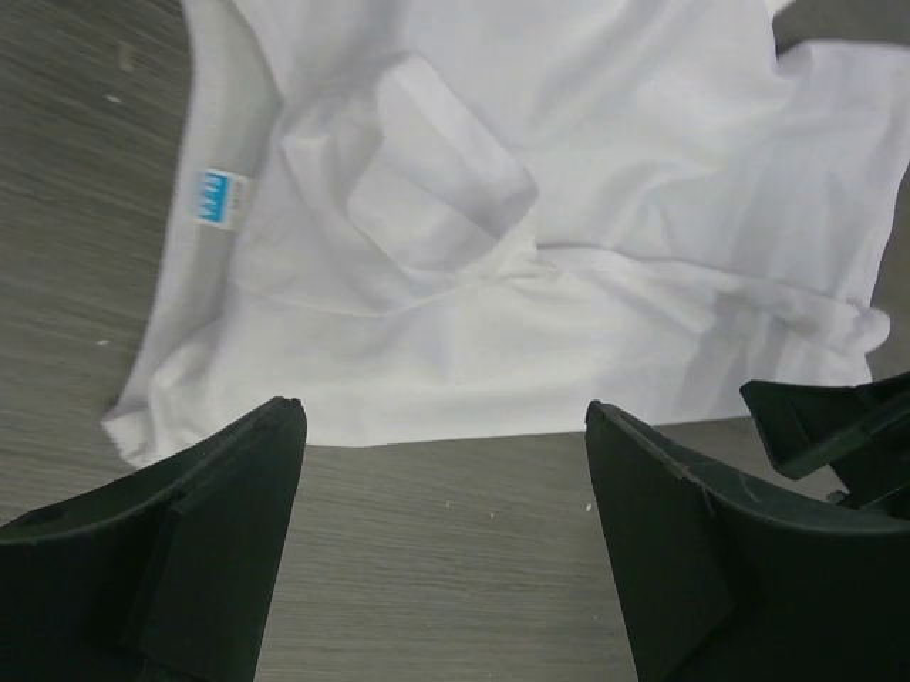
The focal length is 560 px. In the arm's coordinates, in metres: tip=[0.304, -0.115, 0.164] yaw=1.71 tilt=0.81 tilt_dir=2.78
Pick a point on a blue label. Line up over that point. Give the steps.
Blue label: pixel (216, 183)
Where the gripper would land: (313, 329)
Gap right in the image ≈ -0.041 m
Gap up in the image ≈ 0.068 m
Image right, in the arm's axes = (cos(yaw), sin(yaw)) = (cos(1.71), sin(1.71)) = (-0.139, 0.990)
Image up, in the arm's axes = (-sin(yaw), cos(yaw)) = (-0.990, -0.139)
Move = gap right · image right + gap up · image up = -0.041 · (-0.139, 0.990) + 0.068 · (-0.990, -0.139) = (-0.062, -0.050) m
Target = tip + move = (0.304, -0.115) + (-0.062, -0.050) = (0.242, -0.165) m
Distance to move = √((-0.062)² + (-0.050)²) = 0.080 m
Already lined up (within 0.02 m)? 0.080 ≥ 0.02, so no
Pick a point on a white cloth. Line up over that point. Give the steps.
White cloth: pixel (529, 209)
Where the gripper would land: (313, 329)
Gap right in the image ≈ 0.108 m
Gap up in the image ≈ 0.060 m
Image right, in the arm's axes = (cos(yaw), sin(yaw)) = (cos(1.71), sin(1.71)) = (-0.139, 0.990)
Image up, in the arm's axes = (-sin(yaw), cos(yaw)) = (-0.990, -0.139)
Move = gap right · image right + gap up · image up = 0.108 · (-0.139, 0.990) + 0.060 · (-0.990, -0.139) = (-0.074, 0.099) m
Target = tip + move = (0.304, -0.115) + (-0.074, 0.099) = (0.230, -0.016) m
Distance to move = √((-0.074)² + 0.099²) = 0.124 m
Already lined up (within 0.02 m)? 0.124 ≥ 0.02, so no
